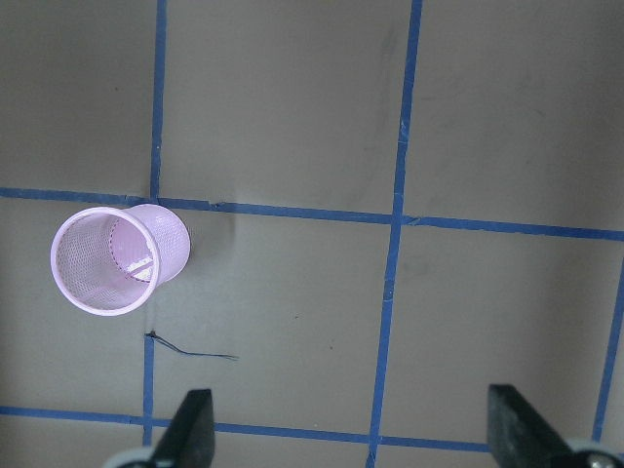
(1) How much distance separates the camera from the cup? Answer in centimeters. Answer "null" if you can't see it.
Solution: 45.7 centimeters
